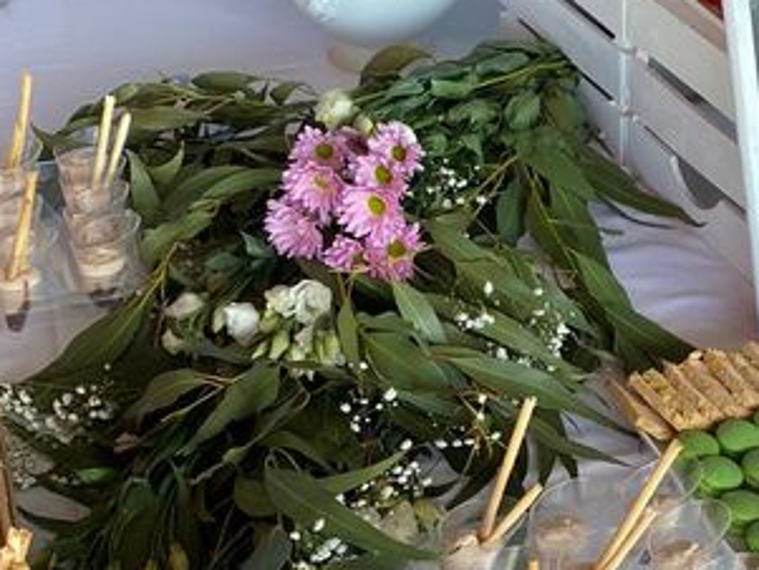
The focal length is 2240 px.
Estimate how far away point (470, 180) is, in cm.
149.2
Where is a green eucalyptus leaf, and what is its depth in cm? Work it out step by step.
Position in the image: (331, 513)
Edges: (263, 475), (427, 558)
Size in the image = sqrt((427 - 263)**2 + (558 - 475)**2) = 184 px
Physical size ~ 9.8 cm
Depth = focal length * physical size / size in the image = 2240 * 9.8 / 184 = 119.3 cm
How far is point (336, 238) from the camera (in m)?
1.35
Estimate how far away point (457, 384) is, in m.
1.31
